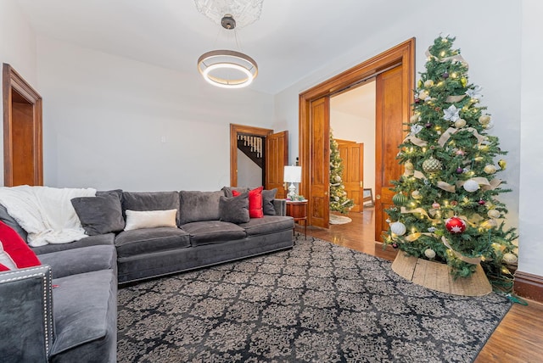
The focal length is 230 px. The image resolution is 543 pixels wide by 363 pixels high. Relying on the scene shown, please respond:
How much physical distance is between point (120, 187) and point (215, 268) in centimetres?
272

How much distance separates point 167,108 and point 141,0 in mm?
2006

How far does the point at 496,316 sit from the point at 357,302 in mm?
1012

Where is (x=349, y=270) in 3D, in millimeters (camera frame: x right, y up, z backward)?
(892, -1028, -2619)

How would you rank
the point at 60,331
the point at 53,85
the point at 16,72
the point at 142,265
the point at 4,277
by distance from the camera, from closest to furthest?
1. the point at 4,277
2. the point at 60,331
3. the point at 142,265
4. the point at 16,72
5. the point at 53,85

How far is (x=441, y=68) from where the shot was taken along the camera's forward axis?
236 centimetres

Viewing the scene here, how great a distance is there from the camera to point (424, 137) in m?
2.43

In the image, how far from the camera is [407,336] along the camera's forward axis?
1.54 metres

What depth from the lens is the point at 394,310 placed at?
1.82 m

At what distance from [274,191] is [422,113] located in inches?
89.3

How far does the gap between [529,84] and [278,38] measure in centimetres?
302

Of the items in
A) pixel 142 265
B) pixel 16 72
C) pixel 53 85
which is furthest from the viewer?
pixel 53 85

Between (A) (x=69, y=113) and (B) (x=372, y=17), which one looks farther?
(A) (x=69, y=113)

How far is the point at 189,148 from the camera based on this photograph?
4.84m

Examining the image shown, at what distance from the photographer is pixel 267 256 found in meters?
3.08

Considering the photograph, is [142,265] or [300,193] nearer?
[142,265]

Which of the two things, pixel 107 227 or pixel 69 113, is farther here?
pixel 69 113

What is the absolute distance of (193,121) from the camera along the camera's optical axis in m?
4.87

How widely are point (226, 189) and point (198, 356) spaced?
251 cm

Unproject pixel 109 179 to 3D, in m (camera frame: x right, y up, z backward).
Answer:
(-2.88, 0.04, -4.07)

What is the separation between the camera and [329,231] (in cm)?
453

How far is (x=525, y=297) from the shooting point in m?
2.01

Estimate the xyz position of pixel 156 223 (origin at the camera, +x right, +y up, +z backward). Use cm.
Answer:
(-140, -51, -277)
